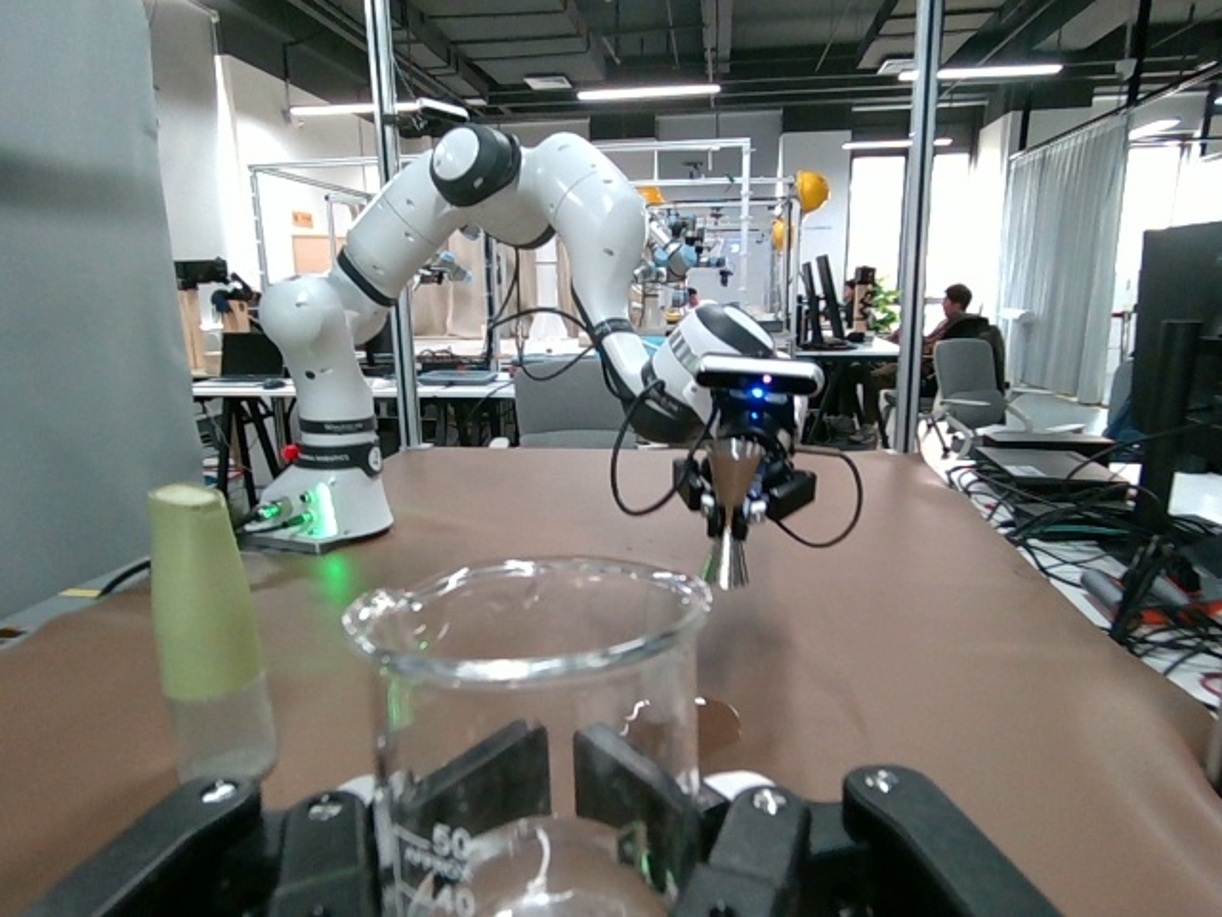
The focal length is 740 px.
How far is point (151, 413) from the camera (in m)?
1.793
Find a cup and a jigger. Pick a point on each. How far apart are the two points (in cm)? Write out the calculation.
Cup: pixel (541, 774), depth ≈ 9.7 cm
Jigger: pixel (736, 457), depth ≈ 72.3 cm
Offset across the image ≈ 13.5 cm
Depth offset = 72.3 − 9.7 = 62.6 cm
Straight-line distance = √(offset across the image² + depth offset²) = √(13.5² + 62.6²) = 64.0 cm
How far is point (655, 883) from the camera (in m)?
0.090
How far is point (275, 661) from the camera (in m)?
0.768
